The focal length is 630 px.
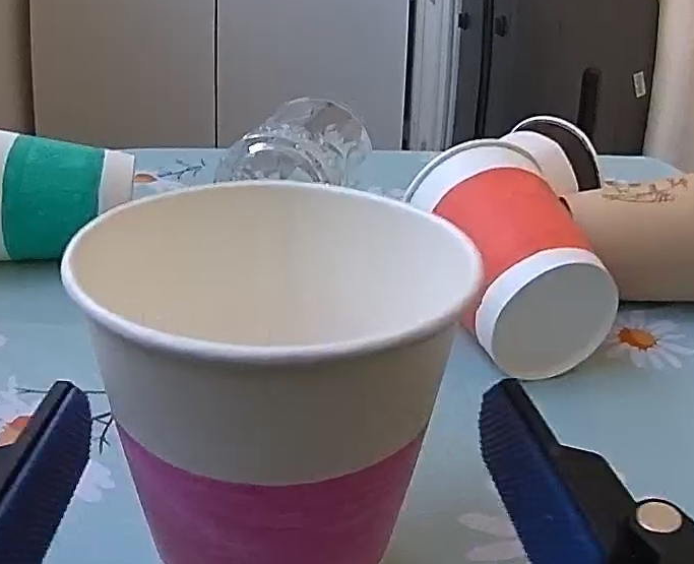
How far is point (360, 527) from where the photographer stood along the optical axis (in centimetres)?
10.9

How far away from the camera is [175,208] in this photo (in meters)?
0.126

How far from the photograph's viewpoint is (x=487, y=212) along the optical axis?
0.788 feet

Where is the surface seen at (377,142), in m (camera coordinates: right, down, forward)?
(0.084, -0.369, 1.646)

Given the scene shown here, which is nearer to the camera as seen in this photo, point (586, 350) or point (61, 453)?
point (61, 453)

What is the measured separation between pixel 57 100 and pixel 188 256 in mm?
1602

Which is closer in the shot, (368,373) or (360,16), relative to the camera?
(368,373)

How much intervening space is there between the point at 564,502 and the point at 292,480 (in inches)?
1.61

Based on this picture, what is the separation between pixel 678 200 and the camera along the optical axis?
264 millimetres

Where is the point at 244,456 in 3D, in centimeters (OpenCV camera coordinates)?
(-1.5, 2.6, 9.0)

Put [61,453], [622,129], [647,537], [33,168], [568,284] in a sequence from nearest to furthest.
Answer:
[647,537] < [61,453] < [568,284] < [33,168] < [622,129]

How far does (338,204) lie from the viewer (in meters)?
0.136

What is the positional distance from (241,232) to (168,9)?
1.505 m

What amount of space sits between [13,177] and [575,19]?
1.106 meters

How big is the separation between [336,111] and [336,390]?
0.961 ft

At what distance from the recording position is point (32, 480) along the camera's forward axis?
8.1cm

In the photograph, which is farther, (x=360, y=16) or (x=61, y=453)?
(x=360, y=16)

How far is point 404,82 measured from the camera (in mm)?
1583

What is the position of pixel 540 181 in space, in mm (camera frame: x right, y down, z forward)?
(83, -42, 257)

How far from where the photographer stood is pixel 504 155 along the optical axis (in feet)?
0.878

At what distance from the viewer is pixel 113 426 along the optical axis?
192mm

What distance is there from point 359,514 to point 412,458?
0.048ft

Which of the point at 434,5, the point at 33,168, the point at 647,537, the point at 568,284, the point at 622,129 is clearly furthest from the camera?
the point at 434,5
